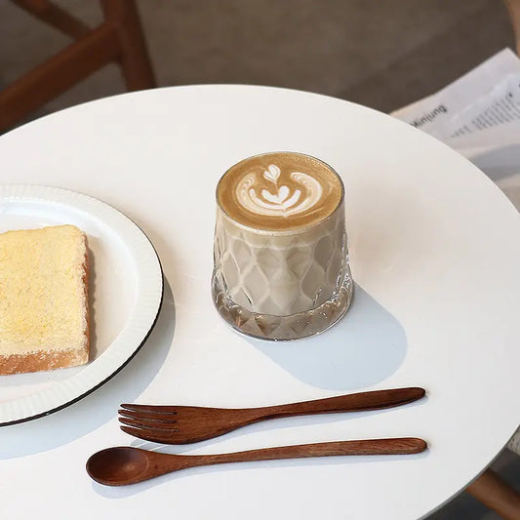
- the glass coffee cup physical width: 8.4 centimetres
- 3D distance between the wooden fork seen at (242, 417) and the wooden spoon seen at (166, 463): 5.4 centimetres
- the spoon handle seen at (318, 451) real-world length: 14.0 centimetres
- the wooden spoon length estimate: 19.8 centimetres
- estimated depth of the wooden spoon: 73.0 centimetres
- the wooden fork long side: 18.3 centimetres
